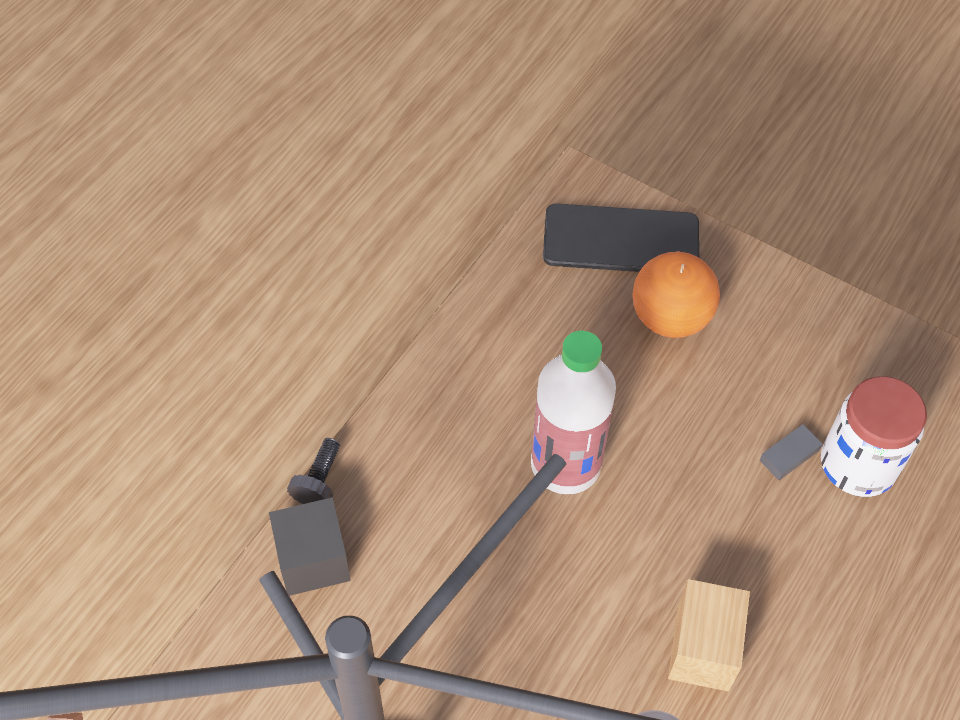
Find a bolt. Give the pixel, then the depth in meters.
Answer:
[316, 476], 1.159 meters

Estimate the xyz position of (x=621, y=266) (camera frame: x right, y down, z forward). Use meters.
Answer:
(0.136, -0.090, 1.301)

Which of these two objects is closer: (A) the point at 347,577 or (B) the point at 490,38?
(A) the point at 347,577

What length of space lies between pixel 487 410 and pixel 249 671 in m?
0.574

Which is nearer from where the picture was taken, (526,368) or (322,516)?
(322,516)

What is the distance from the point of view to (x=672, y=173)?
2.174 metres

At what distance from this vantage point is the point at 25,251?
207.9cm

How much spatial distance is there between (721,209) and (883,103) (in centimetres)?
36.8

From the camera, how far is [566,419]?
3.514 ft

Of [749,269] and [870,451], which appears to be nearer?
[870,451]

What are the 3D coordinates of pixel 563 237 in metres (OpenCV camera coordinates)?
(0.081, -0.119, 1.318)

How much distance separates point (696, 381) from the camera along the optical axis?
1.243m

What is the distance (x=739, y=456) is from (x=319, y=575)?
0.384 m

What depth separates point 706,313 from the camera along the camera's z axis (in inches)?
48.15

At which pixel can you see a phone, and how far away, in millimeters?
[615, 236], 1319 millimeters

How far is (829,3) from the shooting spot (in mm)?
2380

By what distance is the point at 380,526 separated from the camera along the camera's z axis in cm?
116.3

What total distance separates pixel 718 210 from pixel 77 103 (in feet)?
3.485

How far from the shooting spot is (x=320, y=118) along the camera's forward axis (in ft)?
7.307
